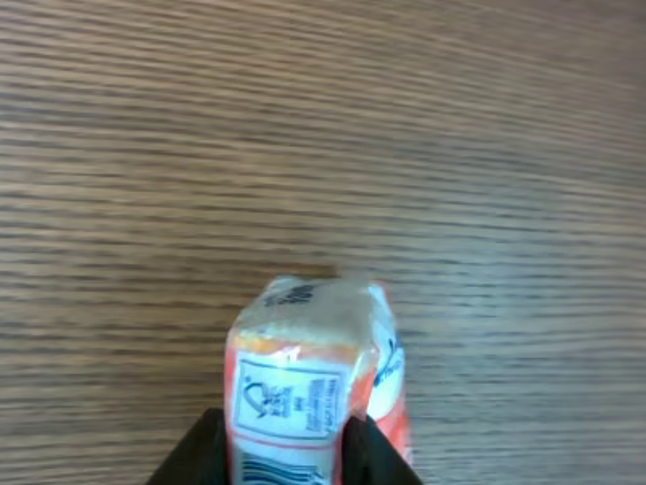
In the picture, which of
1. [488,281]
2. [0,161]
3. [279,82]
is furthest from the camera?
[488,281]

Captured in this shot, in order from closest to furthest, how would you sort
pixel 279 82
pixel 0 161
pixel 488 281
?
1. pixel 0 161
2. pixel 279 82
3. pixel 488 281

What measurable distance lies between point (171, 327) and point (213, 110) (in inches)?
2.03

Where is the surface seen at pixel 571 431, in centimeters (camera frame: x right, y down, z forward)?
(7.4, 5.6, 16.1)

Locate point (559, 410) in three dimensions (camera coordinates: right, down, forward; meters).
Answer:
(0.070, 0.049, 0.159)

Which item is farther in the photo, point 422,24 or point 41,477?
point 422,24

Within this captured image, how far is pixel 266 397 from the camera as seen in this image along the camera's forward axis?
7.9 centimetres

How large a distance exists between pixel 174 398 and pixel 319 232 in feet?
0.173

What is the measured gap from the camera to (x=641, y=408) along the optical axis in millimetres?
170

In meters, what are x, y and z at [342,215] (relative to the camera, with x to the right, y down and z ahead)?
(0.005, -0.007, 0.133)

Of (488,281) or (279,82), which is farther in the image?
(488,281)

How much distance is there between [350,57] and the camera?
5.20 inches

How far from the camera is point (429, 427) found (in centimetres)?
14.4

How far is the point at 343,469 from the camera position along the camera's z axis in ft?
0.269

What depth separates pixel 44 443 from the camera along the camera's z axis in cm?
11.0

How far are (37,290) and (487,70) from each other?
5.00 inches

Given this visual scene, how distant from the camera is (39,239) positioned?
0.109 metres

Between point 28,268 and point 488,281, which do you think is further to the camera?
point 488,281

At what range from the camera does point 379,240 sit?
0.448 feet

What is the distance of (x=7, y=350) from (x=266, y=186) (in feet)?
0.223

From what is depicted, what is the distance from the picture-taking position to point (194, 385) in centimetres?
12.1

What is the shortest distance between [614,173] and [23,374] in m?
0.169

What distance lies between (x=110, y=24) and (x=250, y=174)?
45mm
